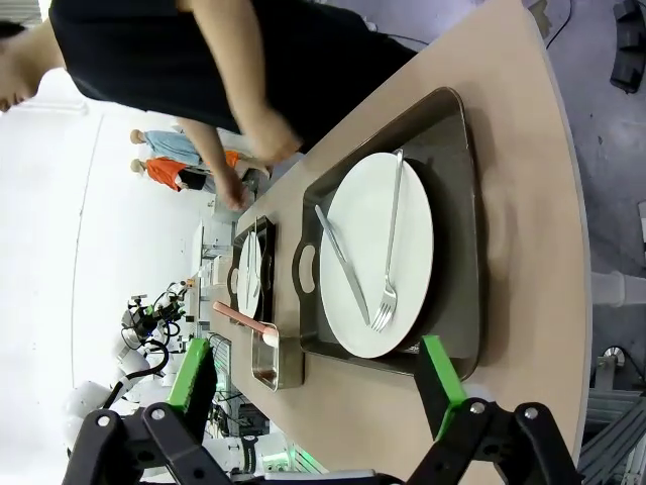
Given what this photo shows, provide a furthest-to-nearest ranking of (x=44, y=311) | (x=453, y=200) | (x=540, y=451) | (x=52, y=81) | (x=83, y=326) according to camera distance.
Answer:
(x=83, y=326), (x=44, y=311), (x=52, y=81), (x=453, y=200), (x=540, y=451)

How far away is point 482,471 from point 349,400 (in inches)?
10.04

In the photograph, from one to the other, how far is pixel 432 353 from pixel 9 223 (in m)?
4.798

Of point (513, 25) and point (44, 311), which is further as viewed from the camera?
point (44, 311)

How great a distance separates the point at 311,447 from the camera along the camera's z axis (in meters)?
0.602

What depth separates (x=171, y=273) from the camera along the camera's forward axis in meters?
4.493

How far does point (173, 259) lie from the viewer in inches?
178.06

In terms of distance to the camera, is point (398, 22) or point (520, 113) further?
point (398, 22)

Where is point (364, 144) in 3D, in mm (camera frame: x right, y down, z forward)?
(54, -140, 477)

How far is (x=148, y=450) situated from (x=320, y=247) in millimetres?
510

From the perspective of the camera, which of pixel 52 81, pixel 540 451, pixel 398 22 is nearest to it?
pixel 540 451

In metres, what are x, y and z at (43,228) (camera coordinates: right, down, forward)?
(-3.315, -0.242, 3.417)

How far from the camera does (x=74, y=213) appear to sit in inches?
144.91

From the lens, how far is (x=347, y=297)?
51.4cm

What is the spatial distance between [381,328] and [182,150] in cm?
407.5

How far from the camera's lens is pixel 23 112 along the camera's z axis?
3.193 meters

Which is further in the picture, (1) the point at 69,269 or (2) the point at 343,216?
(1) the point at 69,269

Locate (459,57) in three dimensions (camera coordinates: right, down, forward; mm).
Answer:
(156, -222, 362)

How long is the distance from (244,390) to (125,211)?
12.949 ft

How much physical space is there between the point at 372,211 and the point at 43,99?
4579 millimetres

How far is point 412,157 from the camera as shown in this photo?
1.412 ft

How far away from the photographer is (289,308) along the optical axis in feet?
2.522

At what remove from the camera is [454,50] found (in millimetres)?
369
